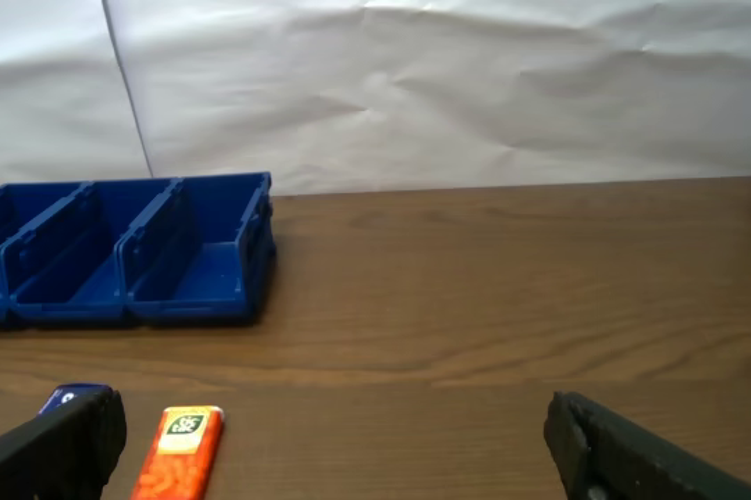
Input: What's the forward offset of the orange box at pixel (181, 447) from the fingertips along the tool axis? Reply in plain English.
Output: Around 10.5 cm to go.
Input: What's the forward offset of the tray at pixel (91, 250) from the fingertips along the tool axis? Reply in plain English.
Output: Around 33.3 cm to go.
Input: how much up/down does the arm need to go, in the tool frame, to face the orange box at pixel (181, 447) straight on
Reply in plain English.
Output: About 15.2 cm down.
Input: lateral offset of the tray at pixel (91, 250) from the gripper fingers? Reply in plain English.
Output: Maybe 26.1 cm left.
